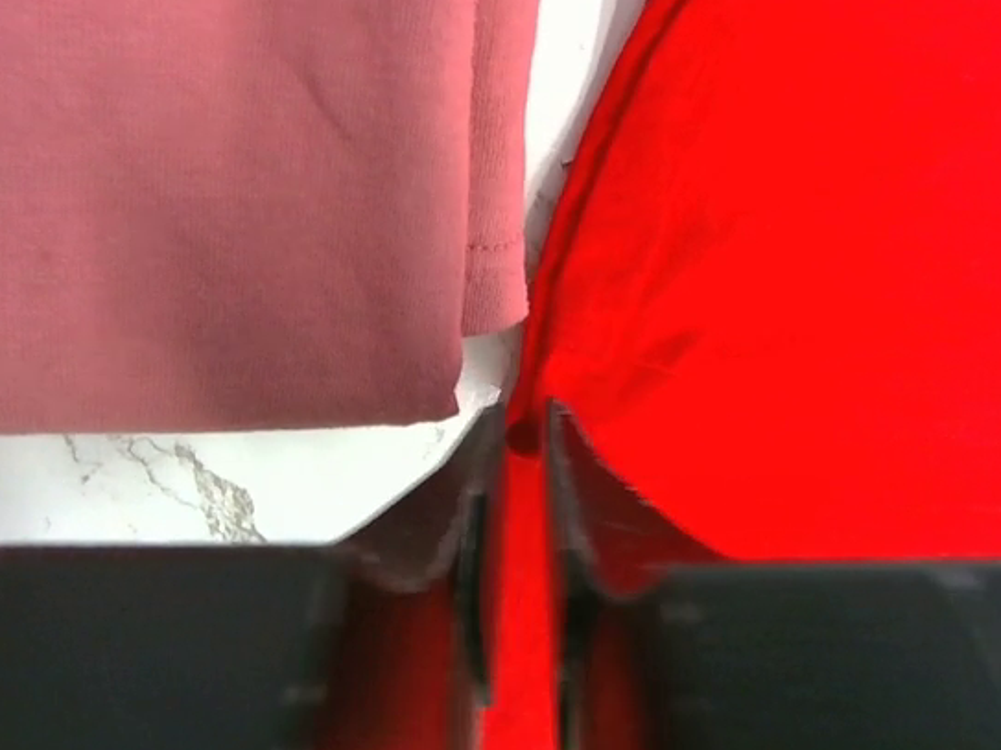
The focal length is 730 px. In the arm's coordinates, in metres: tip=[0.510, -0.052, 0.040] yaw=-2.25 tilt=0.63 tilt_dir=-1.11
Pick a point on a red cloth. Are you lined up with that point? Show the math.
Red cloth: at (821, 301)
Going straight down, the gripper lands at: (491, 376)
Error right in the picture ≈ 0.096 m
Error up in the picture ≈ 0.010 m
Picture right, in the arm's axes = (cos(yaw), sin(yaw)) = (cos(-2.25), sin(-2.25)) = (-0.628, -0.778)
Picture up, in the arm's axes = (-sin(yaw), cos(yaw)) = (0.778, -0.628)
Move = error right * picture right + error up * picture up = 0.096 * (-0.628, -0.778) + 0.010 * (0.778, -0.628) = (-0.053, -0.081) m
New position = tip + move = (0.510, -0.052) + (-0.053, -0.081) = (0.457, -0.133) m
Distance to move = sqrt((-0.053)^2 + (-0.081)^2) = 0.097 m
Lined up (within 0.02 m)? 0.097 >= 0.02, so no
